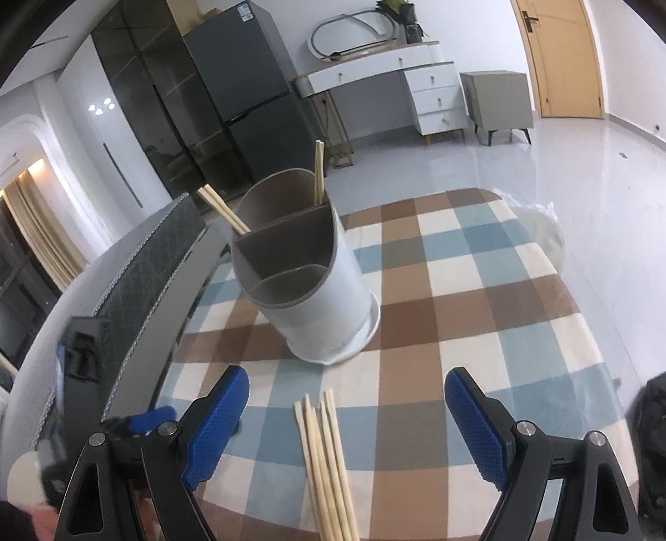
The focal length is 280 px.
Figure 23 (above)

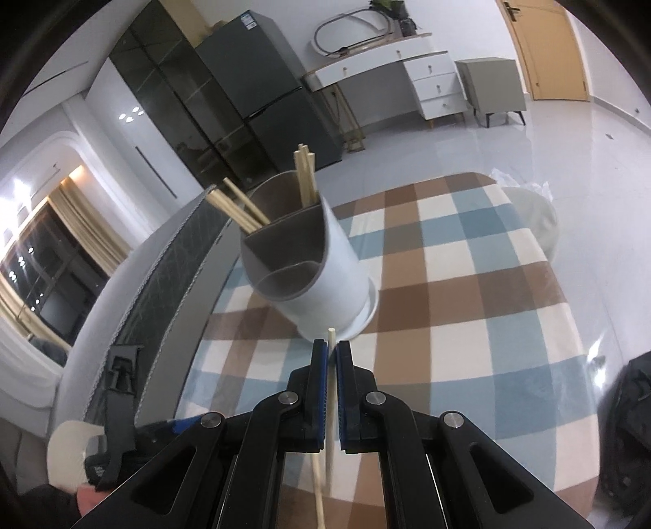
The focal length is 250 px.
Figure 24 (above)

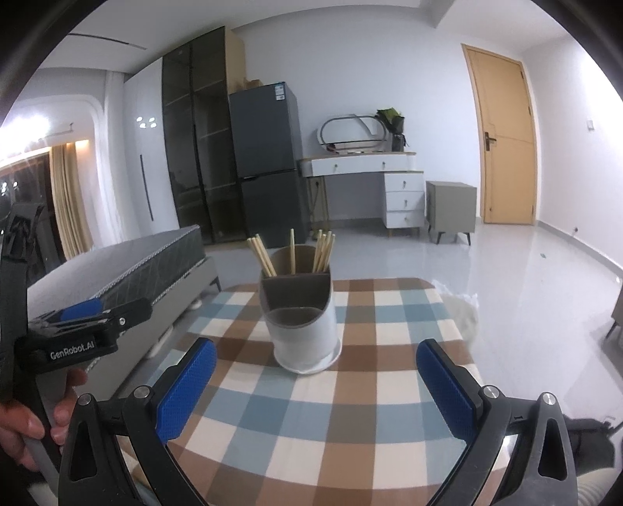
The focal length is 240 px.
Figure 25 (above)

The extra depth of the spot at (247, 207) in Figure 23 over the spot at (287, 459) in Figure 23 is 6 cm.
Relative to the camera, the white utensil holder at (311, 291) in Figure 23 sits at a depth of 23 cm.
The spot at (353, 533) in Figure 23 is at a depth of 15 cm.
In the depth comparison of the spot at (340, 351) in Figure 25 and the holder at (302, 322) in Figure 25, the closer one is the holder at (302, 322) in Figure 25.
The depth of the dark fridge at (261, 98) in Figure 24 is 134 cm.
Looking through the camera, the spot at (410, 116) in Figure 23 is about 196 cm away.
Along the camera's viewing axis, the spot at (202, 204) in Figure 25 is 206 cm out.
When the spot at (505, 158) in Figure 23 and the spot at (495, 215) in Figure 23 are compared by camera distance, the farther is the spot at (505, 158) in Figure 23.
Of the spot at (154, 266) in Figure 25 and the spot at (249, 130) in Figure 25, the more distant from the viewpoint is the spot at (249, 130) in Figure 25.
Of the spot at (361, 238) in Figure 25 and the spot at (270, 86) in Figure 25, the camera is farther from the spot at (361, 238) in Figure 25.
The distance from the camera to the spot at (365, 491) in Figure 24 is 17 cm.
